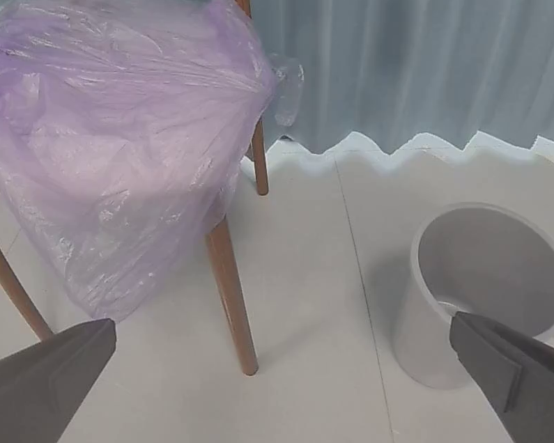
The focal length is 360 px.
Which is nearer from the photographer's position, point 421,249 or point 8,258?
point 421,249

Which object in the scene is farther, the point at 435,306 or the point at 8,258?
the point at 8,258

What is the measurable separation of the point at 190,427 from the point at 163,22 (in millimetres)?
581

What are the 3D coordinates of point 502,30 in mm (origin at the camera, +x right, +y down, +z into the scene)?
(524, -412, 665)

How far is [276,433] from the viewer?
532 millimetres

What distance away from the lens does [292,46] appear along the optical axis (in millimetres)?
763

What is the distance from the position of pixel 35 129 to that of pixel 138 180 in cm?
12.6

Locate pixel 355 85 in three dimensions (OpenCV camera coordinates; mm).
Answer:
(198, -336, 847)

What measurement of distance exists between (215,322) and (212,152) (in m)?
0.455

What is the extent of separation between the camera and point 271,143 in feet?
3.081

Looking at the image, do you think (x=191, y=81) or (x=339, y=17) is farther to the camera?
(x=339, y=17)

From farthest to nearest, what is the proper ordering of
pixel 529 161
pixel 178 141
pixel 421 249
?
pixel 529 161 > pixel 421 249 > pixel 178 141

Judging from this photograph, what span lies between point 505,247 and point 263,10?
0.641m

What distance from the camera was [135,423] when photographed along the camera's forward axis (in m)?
0.532

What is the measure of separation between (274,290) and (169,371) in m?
0.241

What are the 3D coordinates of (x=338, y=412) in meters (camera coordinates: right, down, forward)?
(0.095, 0.305, 0.552)

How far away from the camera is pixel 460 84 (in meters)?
0.820

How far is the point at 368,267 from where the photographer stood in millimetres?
733

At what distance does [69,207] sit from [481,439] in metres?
0.645

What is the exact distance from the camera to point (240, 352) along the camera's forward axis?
530 mm

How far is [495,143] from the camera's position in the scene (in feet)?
3.230

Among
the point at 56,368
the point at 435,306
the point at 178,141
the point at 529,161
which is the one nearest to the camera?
the point at 56,368

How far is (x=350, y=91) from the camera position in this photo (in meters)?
0.848
